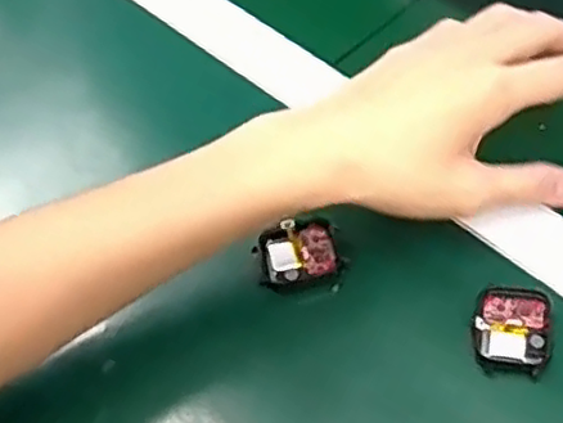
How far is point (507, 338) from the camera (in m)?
0.407
